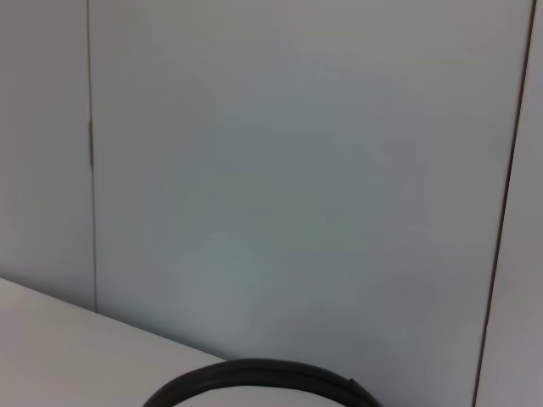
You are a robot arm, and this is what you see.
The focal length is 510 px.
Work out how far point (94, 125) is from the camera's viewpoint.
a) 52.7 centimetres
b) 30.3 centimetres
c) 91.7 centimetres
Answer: a) 52.7 centimetres
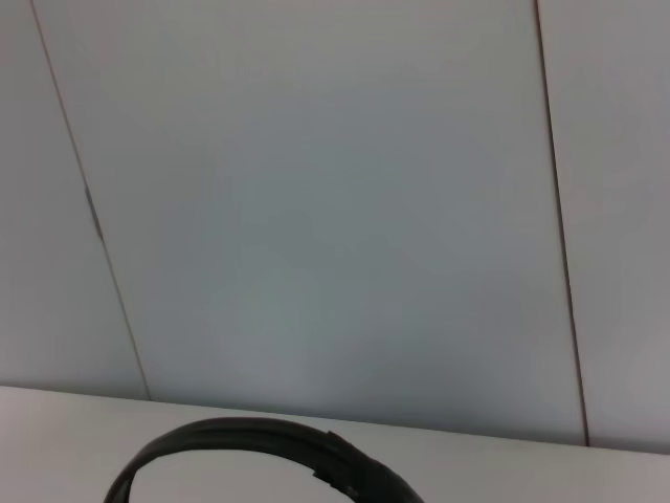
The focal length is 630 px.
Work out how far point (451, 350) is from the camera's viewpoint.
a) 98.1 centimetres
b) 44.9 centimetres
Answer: b) 44.9 centimetres
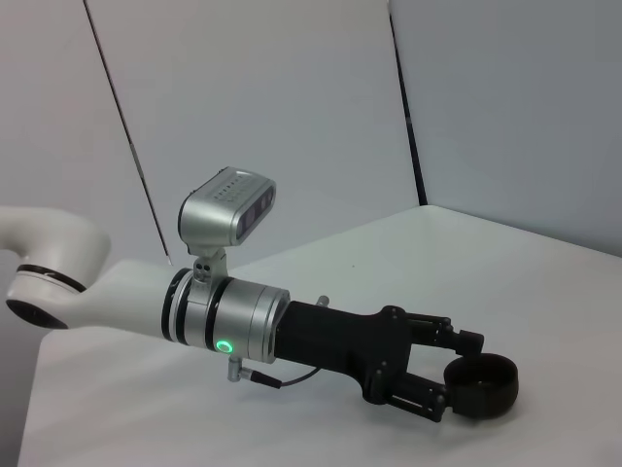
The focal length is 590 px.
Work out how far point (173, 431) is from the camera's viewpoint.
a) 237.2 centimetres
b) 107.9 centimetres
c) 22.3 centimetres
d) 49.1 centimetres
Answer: d) 49.1 centimetres
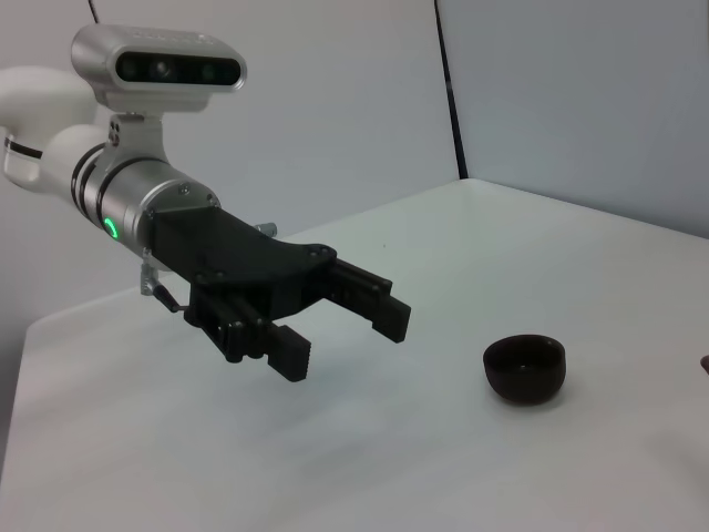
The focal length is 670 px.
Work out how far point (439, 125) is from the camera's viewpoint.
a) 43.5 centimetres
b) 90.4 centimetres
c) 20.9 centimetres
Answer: b) 90.4 centimetres
